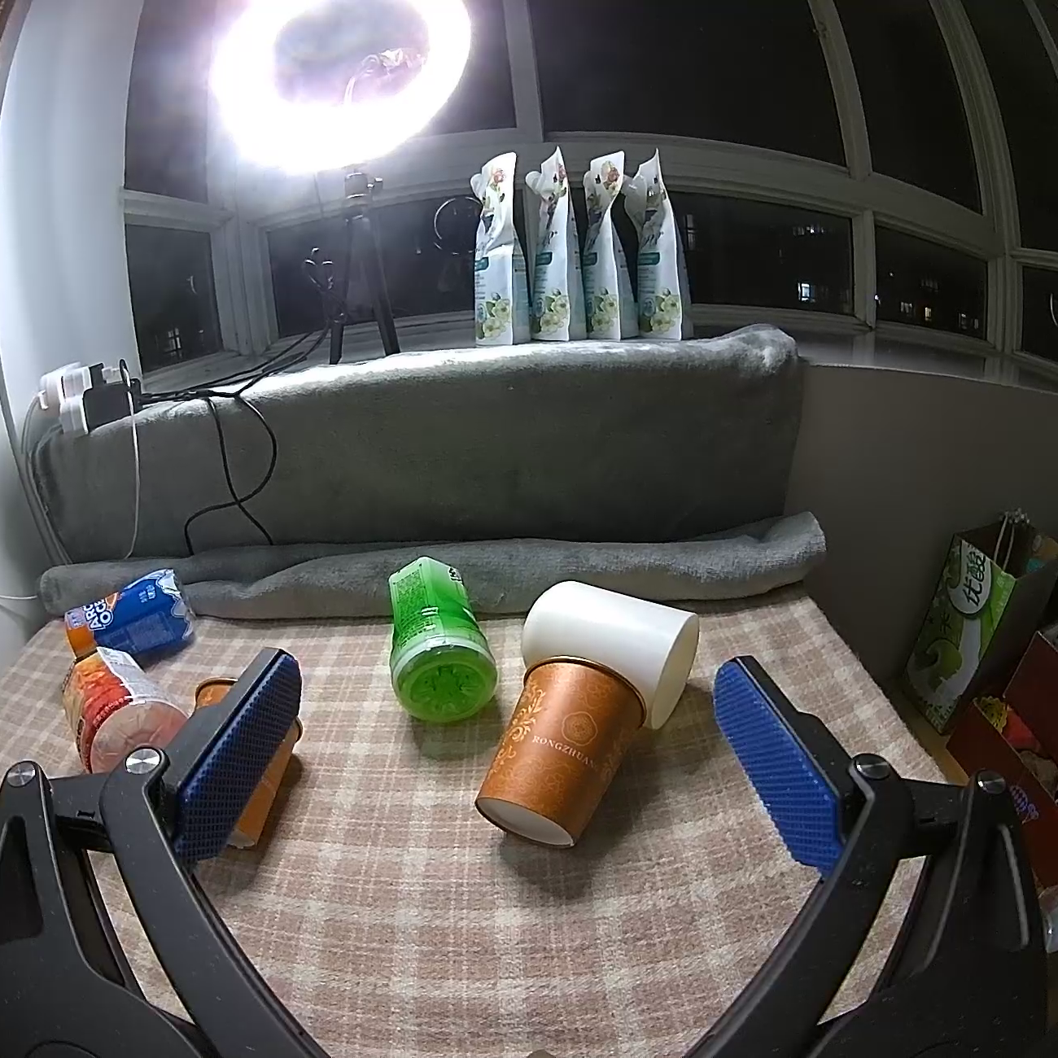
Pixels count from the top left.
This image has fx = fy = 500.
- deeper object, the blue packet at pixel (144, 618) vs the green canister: The blue packet.
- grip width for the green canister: 2.3 inches.
